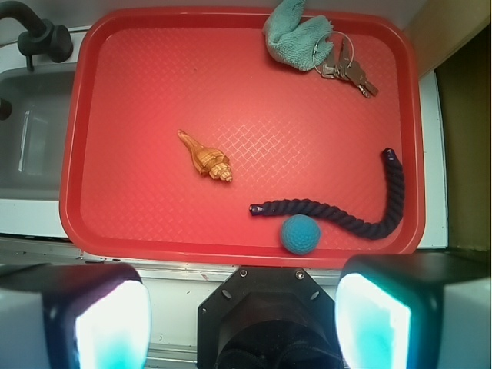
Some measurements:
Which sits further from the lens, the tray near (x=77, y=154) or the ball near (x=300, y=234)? tray
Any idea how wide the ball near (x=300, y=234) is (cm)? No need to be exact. 4
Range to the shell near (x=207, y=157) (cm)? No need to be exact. 27
